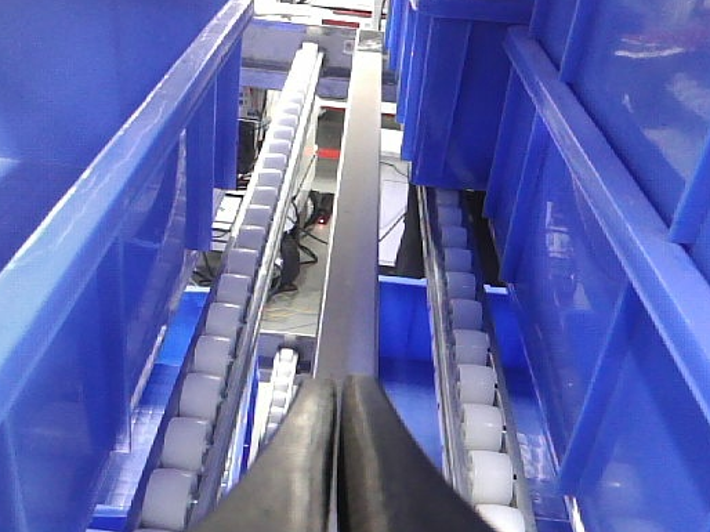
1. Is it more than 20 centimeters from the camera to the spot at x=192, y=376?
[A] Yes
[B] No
A
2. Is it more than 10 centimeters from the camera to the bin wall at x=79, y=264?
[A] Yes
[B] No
A
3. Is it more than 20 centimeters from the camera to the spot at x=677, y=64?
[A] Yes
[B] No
A
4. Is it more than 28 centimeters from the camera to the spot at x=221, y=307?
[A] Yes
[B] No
A
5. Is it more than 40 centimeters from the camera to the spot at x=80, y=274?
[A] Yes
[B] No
B
